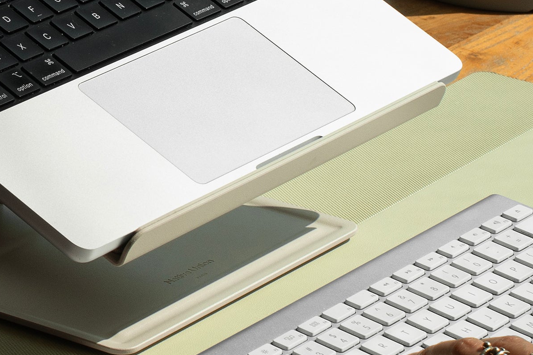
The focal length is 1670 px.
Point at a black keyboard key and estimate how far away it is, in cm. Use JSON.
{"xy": [124, 38], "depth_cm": 90.4}
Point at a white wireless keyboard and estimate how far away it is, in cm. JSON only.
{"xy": [416, 311], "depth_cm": 90.6}
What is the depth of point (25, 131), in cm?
85.4
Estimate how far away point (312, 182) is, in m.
1.071
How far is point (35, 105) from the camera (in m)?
0.865
